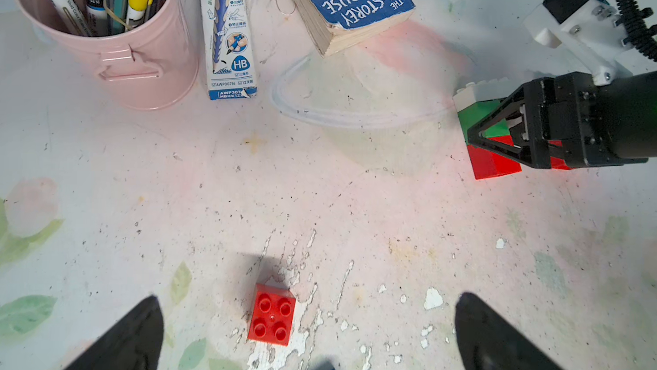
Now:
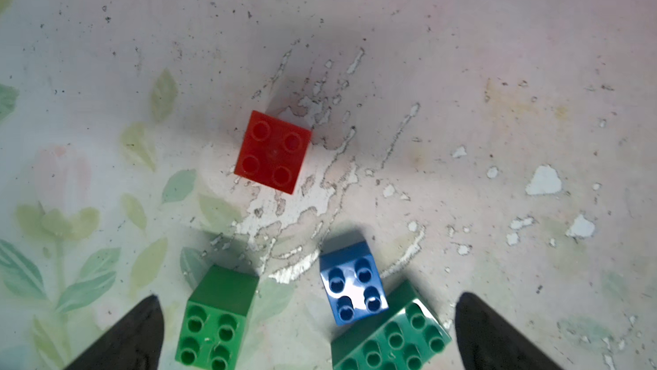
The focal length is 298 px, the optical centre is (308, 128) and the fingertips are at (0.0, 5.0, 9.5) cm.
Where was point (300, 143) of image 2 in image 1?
[290, 307]
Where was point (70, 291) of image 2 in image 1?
out of view
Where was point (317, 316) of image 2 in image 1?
out of view
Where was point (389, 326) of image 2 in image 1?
out of view
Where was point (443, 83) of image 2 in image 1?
[365, 245]
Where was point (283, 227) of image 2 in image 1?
out of view
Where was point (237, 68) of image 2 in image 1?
[234, 254]
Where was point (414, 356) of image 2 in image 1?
out of view
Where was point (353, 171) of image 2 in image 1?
[319, 315]
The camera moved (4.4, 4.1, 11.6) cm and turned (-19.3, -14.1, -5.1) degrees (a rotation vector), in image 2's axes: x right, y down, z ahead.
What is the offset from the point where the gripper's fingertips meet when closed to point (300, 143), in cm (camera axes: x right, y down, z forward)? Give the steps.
In image 1: (290, 307)
Lens distortion: small, but non-square pixels can throw off triangulation
Depth by eye ≈ 14.6 cm
Right of the camera = (x - centre x) × depth / focal length = (300 - 308) × 14.6 / 298 = -0.4 cm
Down from the camera = (y - centre y) × depth / focal length = (143 - 128) × 14.6 / 298 = 0.7 cm
From the fingertips = (right, down, depth) - fingertips = (-0.4, 0.7, 14.6) - (0.0, 5.0, 9.5) = (-0.4, -4.3, 5.1) cm
Would the fingertips close on that exact spot? no
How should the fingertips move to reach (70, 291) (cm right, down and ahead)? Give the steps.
In image 1: out of view, so can't triangulate
Depth by eye ≈ 19.4 cm
Right of the camera ≈ -15.5 cm
Down from the camera ≈ 9.8 cm
From the fingertips = (right, down, depth) - fingertips = (-15.5, 9.8, 19.4) - (0.0, 5.0, 9.5) = (-15.5, 4.8, 9.9) cm
Would the fingertips close on that exact spot? no
